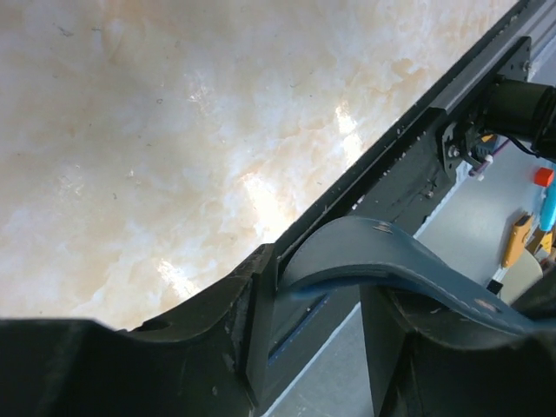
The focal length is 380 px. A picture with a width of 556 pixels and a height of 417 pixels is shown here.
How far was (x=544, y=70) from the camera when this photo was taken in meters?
0.52

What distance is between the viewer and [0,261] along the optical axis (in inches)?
6.96

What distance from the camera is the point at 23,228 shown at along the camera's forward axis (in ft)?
0.58

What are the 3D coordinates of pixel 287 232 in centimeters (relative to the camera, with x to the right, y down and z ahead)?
(0.9, 1.8, 29.3)

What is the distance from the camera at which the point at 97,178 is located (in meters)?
0.19

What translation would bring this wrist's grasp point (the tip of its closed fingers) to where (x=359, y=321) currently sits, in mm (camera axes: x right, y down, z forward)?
(77, 108, 268)

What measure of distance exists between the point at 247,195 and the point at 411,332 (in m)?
0.19

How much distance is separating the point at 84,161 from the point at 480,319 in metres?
0.17

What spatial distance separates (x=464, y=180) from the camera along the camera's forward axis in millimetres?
465

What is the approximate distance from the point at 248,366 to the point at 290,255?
0.22m

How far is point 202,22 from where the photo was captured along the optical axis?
19.1 cm

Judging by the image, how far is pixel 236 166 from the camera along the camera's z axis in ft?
0.78

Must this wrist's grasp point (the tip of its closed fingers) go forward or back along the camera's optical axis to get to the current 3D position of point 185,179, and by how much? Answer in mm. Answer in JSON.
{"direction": "forward", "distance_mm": 70}

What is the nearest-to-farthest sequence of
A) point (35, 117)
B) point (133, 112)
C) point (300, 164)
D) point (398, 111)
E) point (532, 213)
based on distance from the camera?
point (35, 117), point (133, 112), point (300, 164), point (398, 111), point (532, 213)

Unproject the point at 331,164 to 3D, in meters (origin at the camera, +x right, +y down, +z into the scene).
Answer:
(0.043, -0.035, 0.294)

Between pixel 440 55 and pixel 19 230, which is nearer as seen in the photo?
pixel 19 230

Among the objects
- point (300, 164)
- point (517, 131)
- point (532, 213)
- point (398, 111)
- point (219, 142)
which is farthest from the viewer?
point (532, 213)

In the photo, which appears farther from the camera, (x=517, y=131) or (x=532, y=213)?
(x=532, y=213)

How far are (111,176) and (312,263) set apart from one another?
0.12 metres

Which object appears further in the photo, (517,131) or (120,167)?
(517,131)

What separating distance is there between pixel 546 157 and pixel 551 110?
0.05m

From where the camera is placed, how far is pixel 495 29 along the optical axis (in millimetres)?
384

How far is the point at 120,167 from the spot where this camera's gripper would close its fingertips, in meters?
0.11

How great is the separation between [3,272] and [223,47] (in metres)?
0.15

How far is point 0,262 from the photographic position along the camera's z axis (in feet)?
0.58

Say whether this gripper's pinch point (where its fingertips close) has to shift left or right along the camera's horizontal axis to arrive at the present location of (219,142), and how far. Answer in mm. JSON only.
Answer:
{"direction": "left", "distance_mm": 49}

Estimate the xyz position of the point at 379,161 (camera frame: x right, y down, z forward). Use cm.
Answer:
(9.4, -4.4, 33.8)
